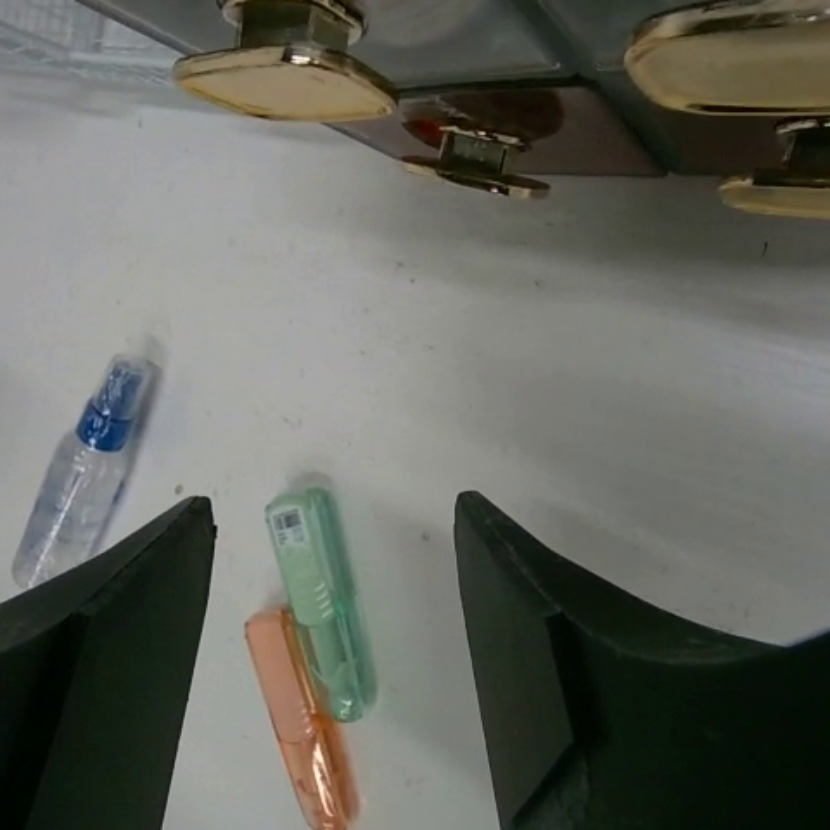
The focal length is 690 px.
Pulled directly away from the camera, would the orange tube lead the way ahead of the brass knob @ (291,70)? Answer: yes
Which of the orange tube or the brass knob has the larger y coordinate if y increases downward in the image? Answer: the orange tube
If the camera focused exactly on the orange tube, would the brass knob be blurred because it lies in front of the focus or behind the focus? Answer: in front of the focus
